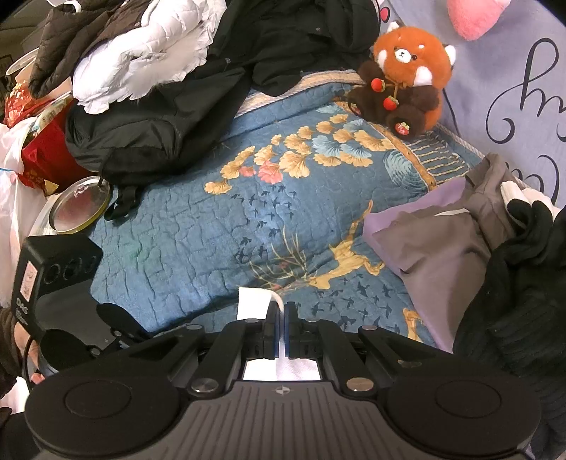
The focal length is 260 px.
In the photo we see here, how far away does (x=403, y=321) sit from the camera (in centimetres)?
21.5

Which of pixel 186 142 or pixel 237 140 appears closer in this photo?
pixel 186 142

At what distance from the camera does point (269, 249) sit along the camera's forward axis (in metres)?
0.32

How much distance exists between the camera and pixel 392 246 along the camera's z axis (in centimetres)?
22.0

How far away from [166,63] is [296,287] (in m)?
0.50

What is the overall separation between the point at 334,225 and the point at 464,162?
310 millimetres

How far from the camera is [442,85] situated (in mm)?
338

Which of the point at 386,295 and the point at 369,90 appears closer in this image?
the point at 386,295

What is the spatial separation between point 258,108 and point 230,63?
133mm

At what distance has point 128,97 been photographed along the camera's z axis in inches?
16.99

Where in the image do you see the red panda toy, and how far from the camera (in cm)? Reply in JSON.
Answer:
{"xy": [407, 81], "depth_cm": 34.7}

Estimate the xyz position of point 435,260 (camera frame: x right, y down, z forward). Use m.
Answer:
(0.120, 0.012, 0.182)

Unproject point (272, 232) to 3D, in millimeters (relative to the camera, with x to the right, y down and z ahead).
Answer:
(-12, -16, 322)

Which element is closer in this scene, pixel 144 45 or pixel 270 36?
pixel 144 45

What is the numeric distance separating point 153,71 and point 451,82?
609 millimetres

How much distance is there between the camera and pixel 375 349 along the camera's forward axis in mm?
72

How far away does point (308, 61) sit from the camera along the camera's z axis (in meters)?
0.50

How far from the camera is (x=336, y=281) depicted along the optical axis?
10.56 inches
